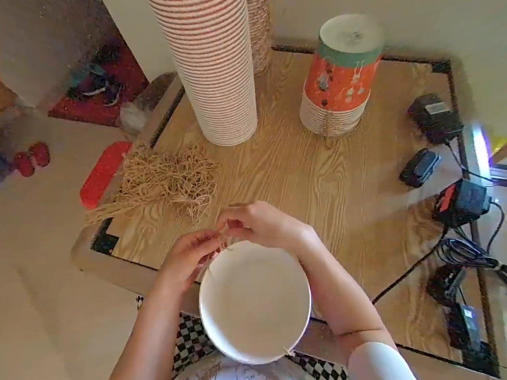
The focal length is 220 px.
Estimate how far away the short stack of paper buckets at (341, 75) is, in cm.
51.7
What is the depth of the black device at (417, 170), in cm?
51.4
